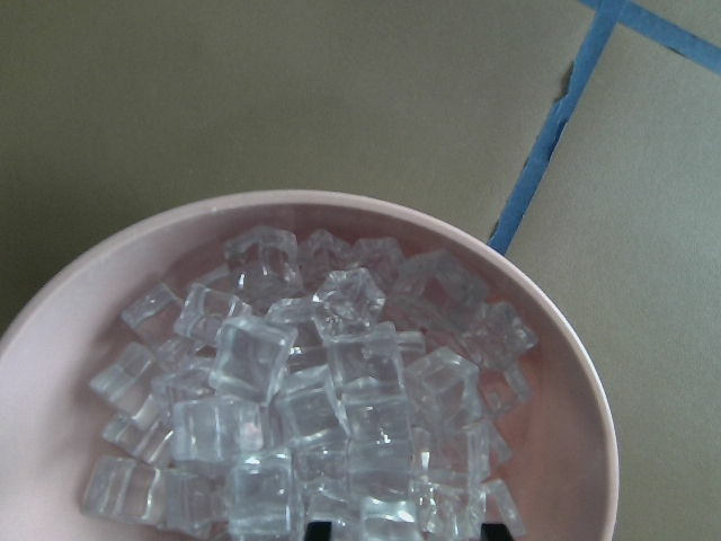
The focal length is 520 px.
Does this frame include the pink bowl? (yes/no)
Yes

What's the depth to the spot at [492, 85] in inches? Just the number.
9.2

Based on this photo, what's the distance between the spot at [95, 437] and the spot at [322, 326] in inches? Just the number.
4.2

